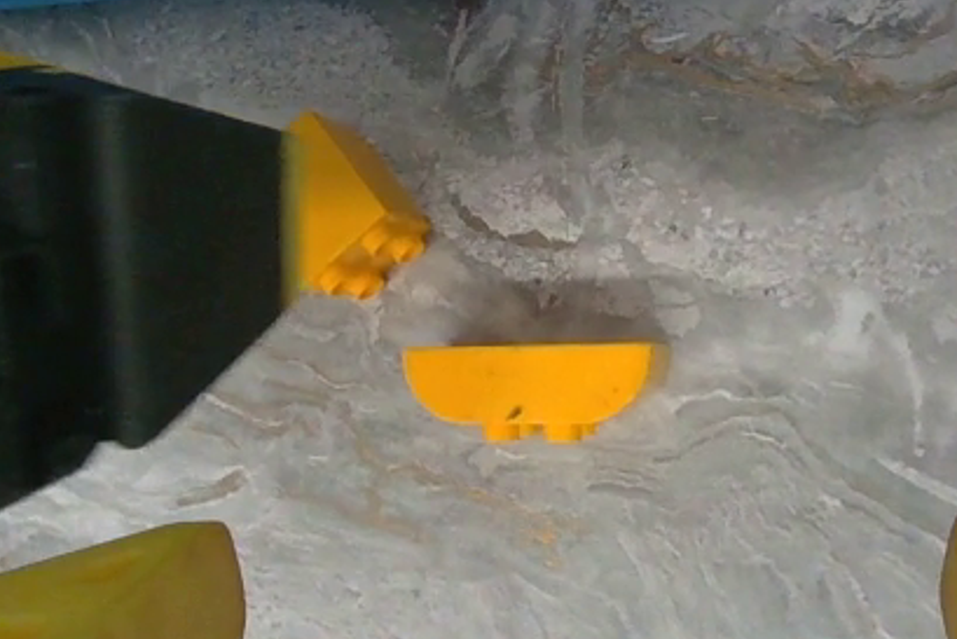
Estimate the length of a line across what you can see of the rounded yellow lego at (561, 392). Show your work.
Physical size ≈ 5.9 cm
Endpoints: (415, 396), (649, 390)
Apparent size = √((649 − 415)² + (396 − 390)²) = 234 px
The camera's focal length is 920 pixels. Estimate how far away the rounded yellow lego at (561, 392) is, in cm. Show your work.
Depth = focal length × physical size / apparent size = 920 × 5.9 / 234 = 23.2 cm
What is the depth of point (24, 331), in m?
0.134
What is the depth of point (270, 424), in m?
0.270
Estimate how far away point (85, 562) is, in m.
0.081
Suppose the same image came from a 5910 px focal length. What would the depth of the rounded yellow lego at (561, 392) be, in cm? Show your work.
Depth = focal length × physical size / apparent size = 5910 × 5.9 / 234 = 149.0 cm
